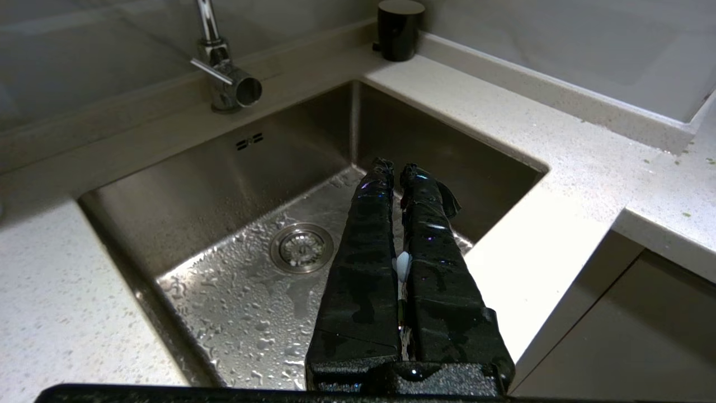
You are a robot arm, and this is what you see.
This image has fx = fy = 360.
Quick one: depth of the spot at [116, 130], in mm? Depth: 543 mm.
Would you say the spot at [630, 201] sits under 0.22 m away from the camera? No
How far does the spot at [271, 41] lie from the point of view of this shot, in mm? 663 mm, roughly.
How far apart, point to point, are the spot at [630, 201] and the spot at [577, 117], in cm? roughly 19.8 cm
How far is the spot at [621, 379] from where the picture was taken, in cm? Approximately 61.8 cm.
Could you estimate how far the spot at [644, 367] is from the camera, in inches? The camera is 22.5 in from the spot at [644, 367].
